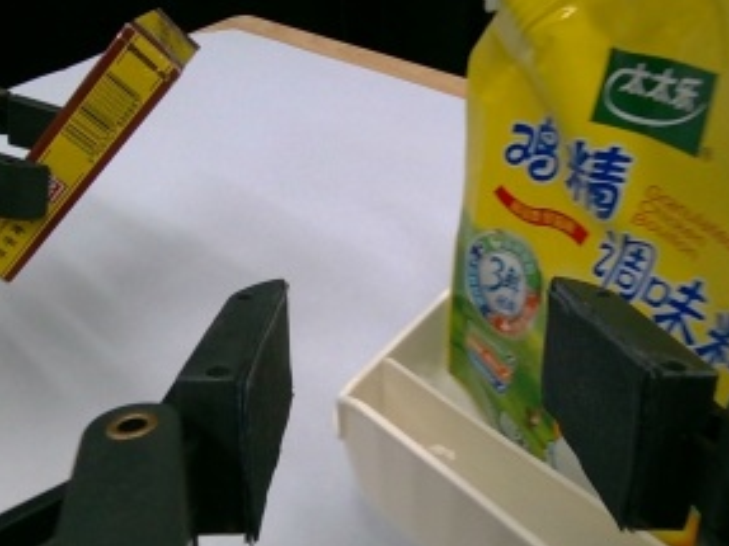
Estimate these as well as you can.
Is it the yellow pouch at (646, 194) or the surface at (694, 377) that's closer to the camera? Tell me briefly.
I'd say the surface at (694, 377).

Tell me which of the surface at (661, 468) and the surface at (455, 52) is more distant from the lens. Tell me briefly.
The surface at (455, 52) is deeper.

Guess how far the surface at (316, 232) is from the lens. Report lengths in cm. Tell me briefly.
Close to 37.8 cm.

